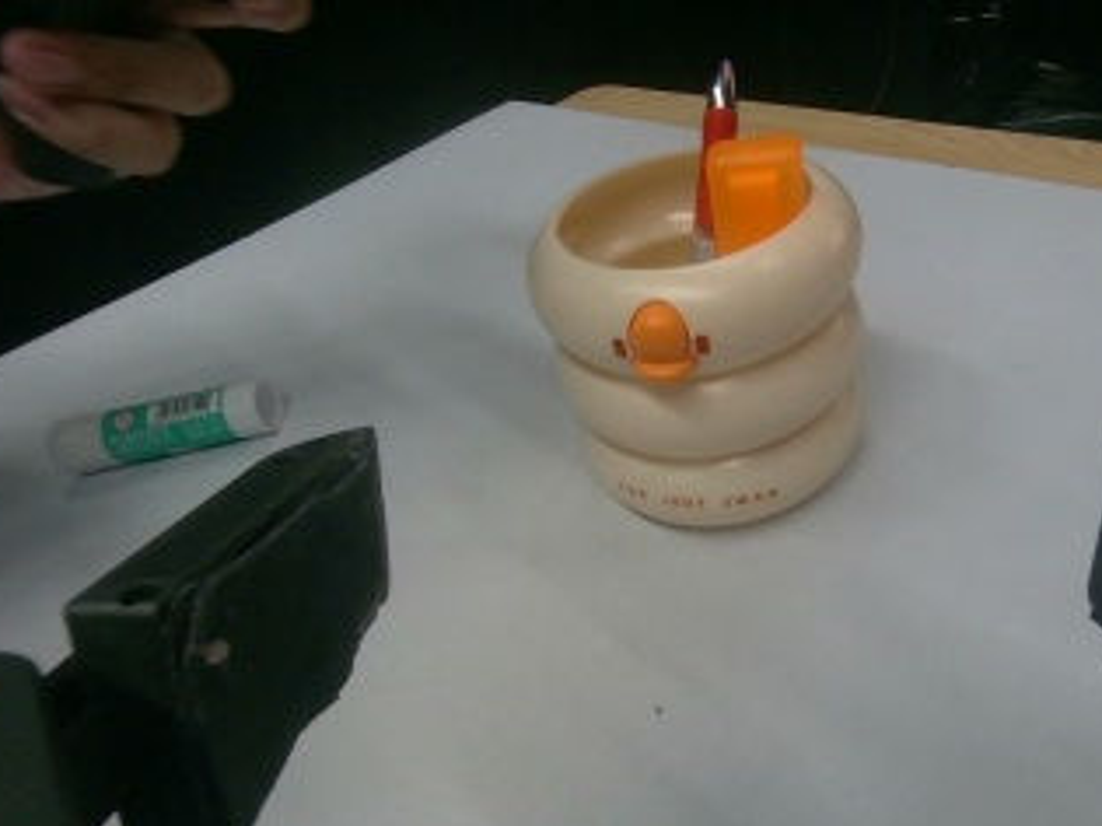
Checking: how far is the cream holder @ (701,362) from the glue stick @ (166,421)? Somewhere around 27cm.
